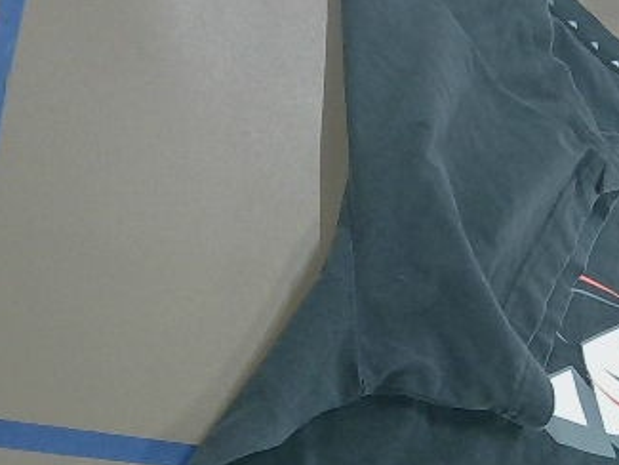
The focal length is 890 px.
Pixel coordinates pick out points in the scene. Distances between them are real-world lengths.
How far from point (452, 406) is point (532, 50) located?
0.782 ft

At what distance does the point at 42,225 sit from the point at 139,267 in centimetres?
3.9

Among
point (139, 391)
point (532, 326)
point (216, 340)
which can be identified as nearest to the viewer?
point (139, 391)

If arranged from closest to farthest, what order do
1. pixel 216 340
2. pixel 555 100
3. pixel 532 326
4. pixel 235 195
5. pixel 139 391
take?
pixel 139 391 → pixel 216 340 → pixel 235 195 → pixel 532 326 → pixel 555 100

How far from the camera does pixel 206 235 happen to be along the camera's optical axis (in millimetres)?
389

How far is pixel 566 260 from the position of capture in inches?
19.18

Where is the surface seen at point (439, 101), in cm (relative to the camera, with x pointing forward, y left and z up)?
(46.8, -6.8, 6.8)

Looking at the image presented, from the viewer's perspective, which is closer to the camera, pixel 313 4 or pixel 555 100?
pixel 313 4

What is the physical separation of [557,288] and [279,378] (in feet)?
0.613

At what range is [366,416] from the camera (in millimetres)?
388

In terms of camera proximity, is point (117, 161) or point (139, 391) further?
point (117, 161)

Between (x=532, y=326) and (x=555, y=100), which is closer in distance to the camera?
(x=532, y=326)

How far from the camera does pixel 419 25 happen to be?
19.17 inches

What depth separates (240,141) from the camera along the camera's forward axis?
1.367 ft

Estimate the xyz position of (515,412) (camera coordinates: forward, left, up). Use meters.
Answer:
(0.409, -0.098, -0.085)

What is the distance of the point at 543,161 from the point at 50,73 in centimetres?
26.1

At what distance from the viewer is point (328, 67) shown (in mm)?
461

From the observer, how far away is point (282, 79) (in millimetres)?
442

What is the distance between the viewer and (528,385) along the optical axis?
40.9 centimetres

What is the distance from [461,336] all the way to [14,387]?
0.630 feet

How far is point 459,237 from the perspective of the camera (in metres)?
0.419

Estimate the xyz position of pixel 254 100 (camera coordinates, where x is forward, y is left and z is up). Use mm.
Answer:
(429, 25, 61)

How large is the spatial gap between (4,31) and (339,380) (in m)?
0.196
